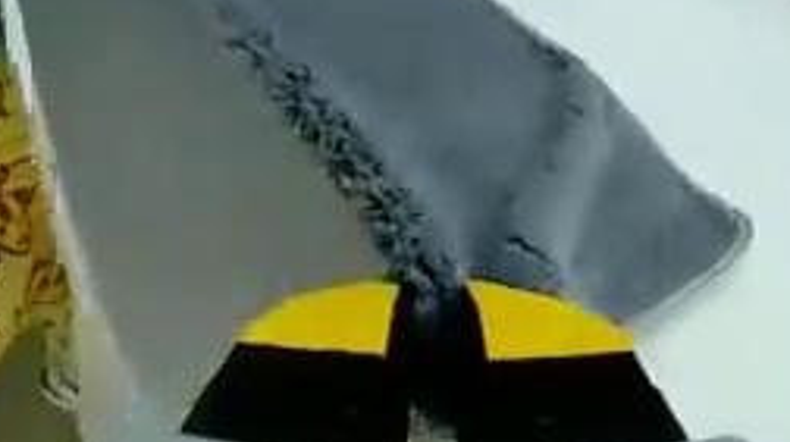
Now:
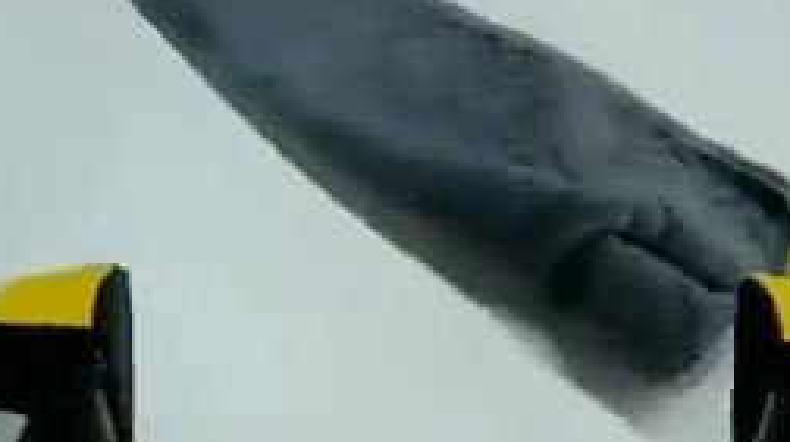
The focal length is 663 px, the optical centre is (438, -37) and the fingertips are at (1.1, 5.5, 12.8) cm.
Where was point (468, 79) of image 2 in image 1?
[491, 73]
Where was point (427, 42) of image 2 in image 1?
[473, 37]
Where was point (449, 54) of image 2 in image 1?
[486, 50]
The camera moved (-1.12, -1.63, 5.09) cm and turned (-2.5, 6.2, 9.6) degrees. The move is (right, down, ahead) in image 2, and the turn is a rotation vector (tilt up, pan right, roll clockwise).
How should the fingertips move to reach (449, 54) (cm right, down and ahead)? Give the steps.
Match in image 1: (486, 50)
Lens distortion: small
Corrected for the turn = (486, 50) rotated by (2.5, -6.2, -9.6) degrees = (426, 17)
Parallax in y = 17 - 54 = -37 px
Pixels from centre = 17 - (-37) = 54 px
Depth = (focal length * move down - pixels from centre * move ahead) / parallax = (663 * (-1.63) - 54 * 5.09) / (-37) = (-1080.69 - 274.86) / (-37) = -1355.55 / (-37) = 36.6 cm
Right of the camera = (x - centre x) * depth / focal length = (449 - 438) * 36.6 / 663 = 0.6 cm
Down from the camera = (y - centre y) * depth / focal length = (54 - (-37)) * 36.6 / 663 = 5.0 cm
From the fingertips = (right, down, depth) - fingertips = (0.6, 5.0, 36.6) - (1.1, 5.5, 12.8) = (-0.5, -0.5, 23.8) cm
Between the fingers? no
